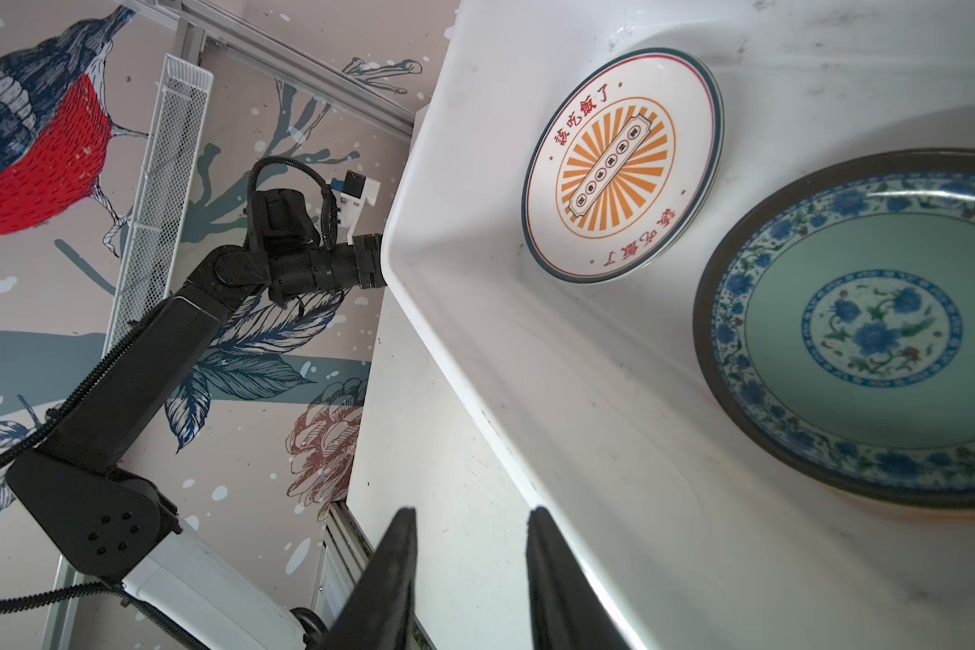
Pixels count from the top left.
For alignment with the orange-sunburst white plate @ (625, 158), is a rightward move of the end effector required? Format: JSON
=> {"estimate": true}
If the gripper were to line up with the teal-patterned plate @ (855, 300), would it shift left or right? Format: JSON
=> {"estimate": "right"}
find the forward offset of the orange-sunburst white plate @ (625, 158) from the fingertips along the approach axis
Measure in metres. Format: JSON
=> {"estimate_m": 0.267}
